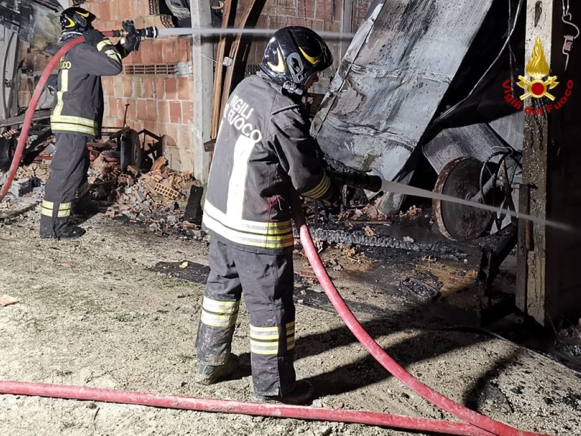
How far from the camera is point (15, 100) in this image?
435 inches

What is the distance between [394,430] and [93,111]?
170 inches

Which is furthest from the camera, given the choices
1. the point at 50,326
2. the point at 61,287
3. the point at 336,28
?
the point at 336,28

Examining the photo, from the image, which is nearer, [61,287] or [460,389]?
[460,389]

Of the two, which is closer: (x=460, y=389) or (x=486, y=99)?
(x=460, y=389)

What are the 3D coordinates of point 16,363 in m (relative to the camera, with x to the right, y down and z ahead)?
(-1.51, 0.81, 3.06)

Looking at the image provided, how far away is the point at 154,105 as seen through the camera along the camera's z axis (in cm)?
810

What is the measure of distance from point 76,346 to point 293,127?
1939 millimetres

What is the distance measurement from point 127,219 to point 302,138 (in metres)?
4.44

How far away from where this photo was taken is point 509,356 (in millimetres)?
3400

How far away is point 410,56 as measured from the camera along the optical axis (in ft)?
21.3

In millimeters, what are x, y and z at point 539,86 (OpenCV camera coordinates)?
(1628, -862, 3558)

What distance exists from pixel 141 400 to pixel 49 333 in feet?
3.88

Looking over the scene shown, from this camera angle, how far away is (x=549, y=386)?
121 inches

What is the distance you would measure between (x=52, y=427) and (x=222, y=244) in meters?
1.12

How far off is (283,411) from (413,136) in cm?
456

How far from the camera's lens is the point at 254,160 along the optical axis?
2487 mm

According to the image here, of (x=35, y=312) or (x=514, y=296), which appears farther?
(x=514, y=296)

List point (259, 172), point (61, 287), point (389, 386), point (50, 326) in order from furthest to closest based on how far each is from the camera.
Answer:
1. point (61, 287)
2. point (50, 326)
3. point (389, 386)
4. point (259, 172)

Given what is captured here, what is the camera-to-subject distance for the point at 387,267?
17.5 ft

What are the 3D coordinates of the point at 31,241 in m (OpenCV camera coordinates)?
(-2.53, 0.23, 5.40)

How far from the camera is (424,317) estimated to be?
13.7 feet

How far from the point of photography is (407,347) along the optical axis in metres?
3.44
